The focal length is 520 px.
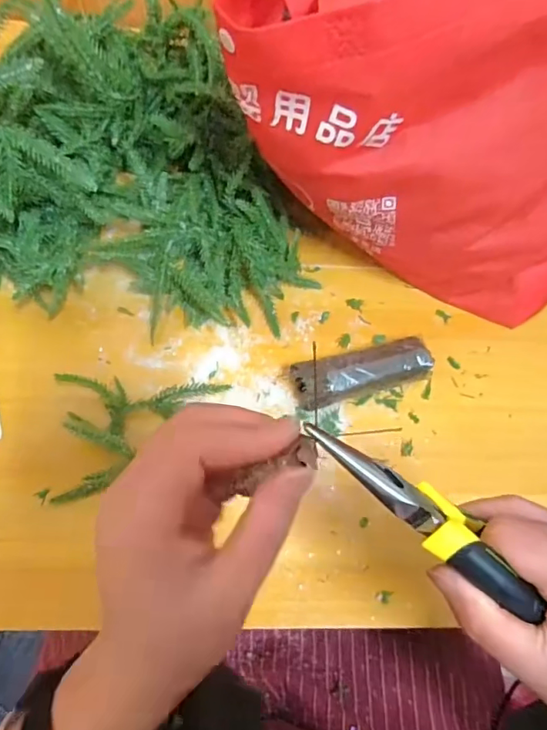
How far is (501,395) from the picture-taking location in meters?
0.44

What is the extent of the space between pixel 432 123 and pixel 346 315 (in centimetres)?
15.9

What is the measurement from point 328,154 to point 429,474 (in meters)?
0.24

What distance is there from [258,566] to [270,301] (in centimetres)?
29.3

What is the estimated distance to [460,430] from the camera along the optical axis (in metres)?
0.42

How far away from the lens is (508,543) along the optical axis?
0.21 meters

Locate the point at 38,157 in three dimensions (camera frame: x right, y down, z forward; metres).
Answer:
(-0.165, -0.143, 0.376)

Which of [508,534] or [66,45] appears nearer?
[508,534]

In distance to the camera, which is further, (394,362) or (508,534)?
(394,362)

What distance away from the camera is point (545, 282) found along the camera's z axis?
0.45m

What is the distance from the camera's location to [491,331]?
1.512ft

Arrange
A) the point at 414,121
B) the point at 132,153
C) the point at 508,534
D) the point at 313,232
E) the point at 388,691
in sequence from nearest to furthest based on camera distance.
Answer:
the point at 508,534, the point at 414,121, the point at 388,691, the point at 132,153, the point at 313,232

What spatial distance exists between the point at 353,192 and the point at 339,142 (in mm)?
47

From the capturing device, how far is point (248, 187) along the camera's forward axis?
1.404ft

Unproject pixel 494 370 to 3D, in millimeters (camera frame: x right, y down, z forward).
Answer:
(187, 7, 447)

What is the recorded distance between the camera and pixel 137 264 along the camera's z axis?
1.426ft

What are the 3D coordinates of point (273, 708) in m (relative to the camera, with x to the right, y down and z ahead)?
(0.000, 0.274, 0.389)

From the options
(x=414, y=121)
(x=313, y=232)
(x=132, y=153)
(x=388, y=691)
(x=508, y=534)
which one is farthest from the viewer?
(x=313, y=232)

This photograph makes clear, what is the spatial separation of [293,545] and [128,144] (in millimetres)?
352

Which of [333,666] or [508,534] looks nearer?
[508,534]

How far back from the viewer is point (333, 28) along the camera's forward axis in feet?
0.92

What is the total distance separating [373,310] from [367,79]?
0.20m

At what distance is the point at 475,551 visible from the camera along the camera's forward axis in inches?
8.02
